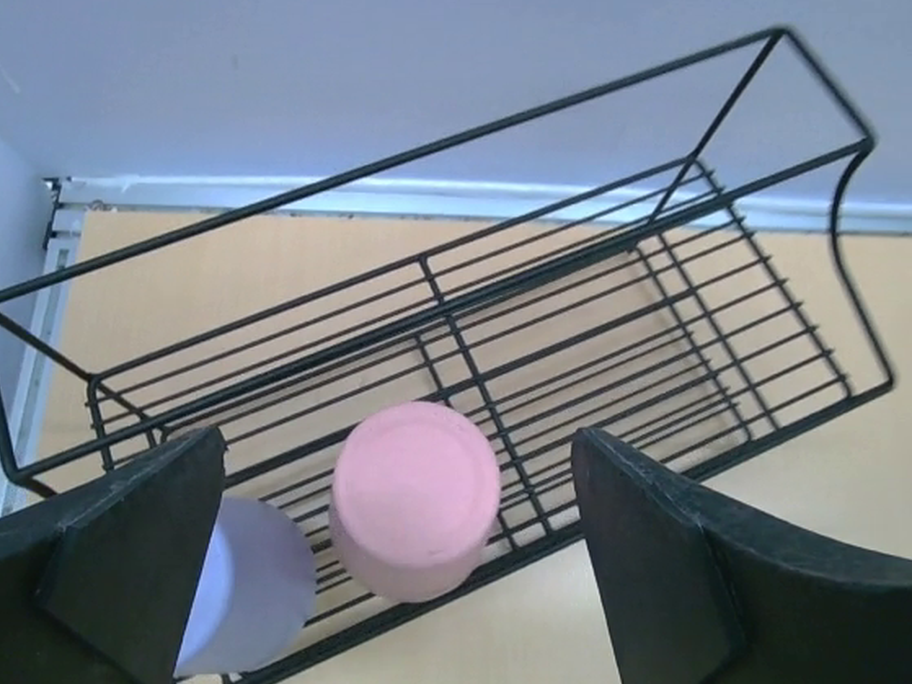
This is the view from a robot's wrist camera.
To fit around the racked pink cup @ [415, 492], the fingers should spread 2 inches.
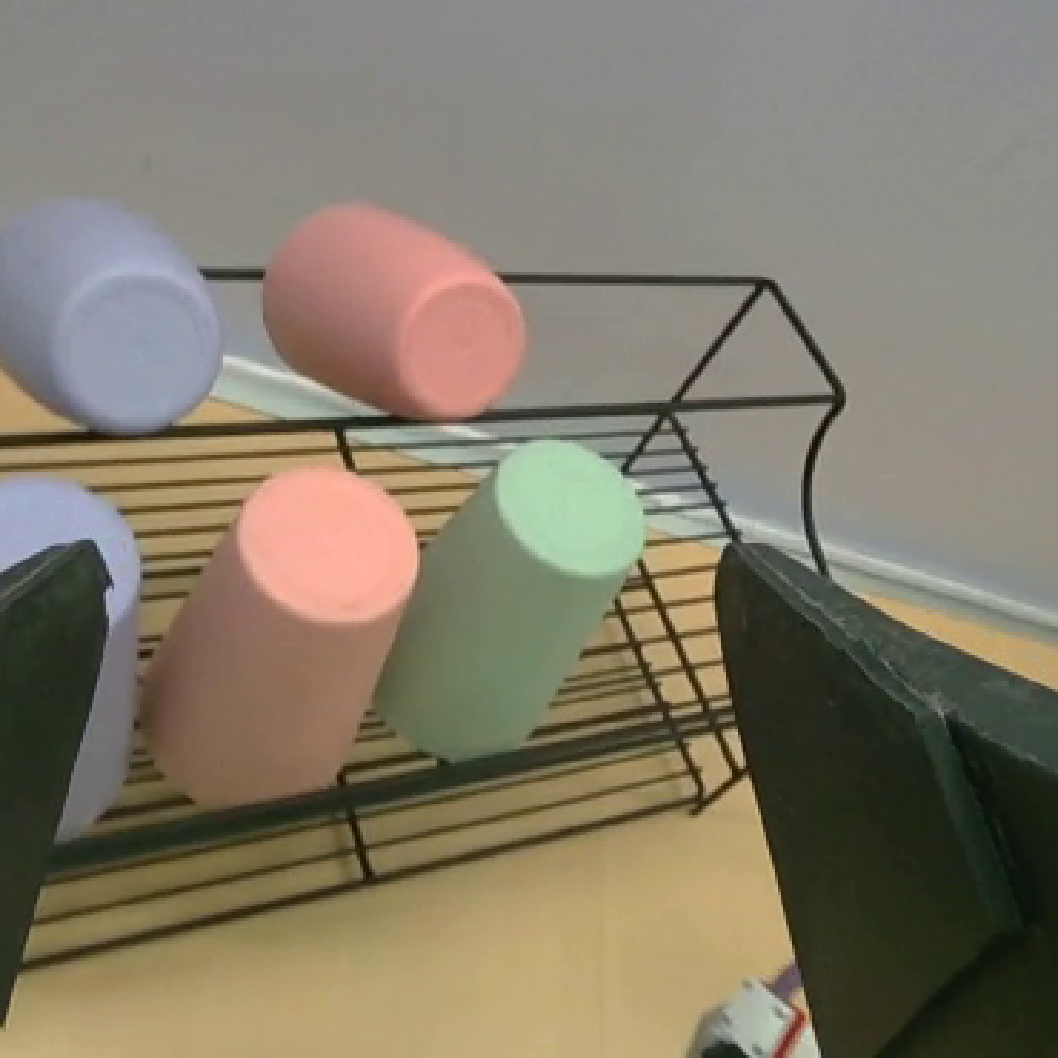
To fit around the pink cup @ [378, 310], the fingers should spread 3 inches.
